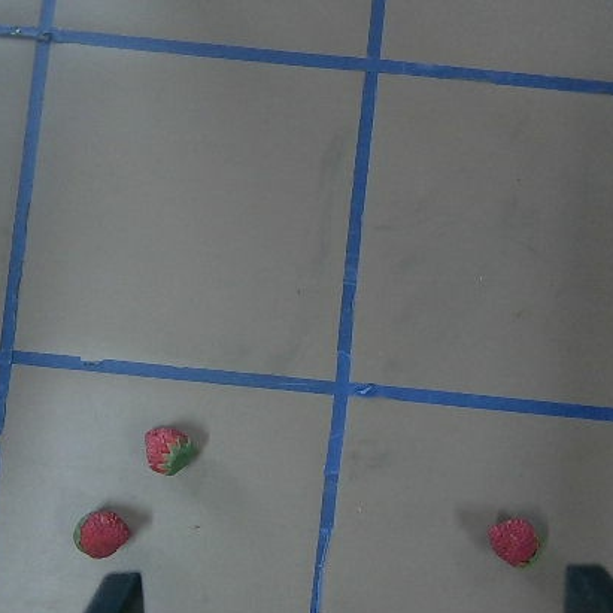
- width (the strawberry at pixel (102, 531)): 32 millimetres
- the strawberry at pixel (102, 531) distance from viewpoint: 475 millimetres
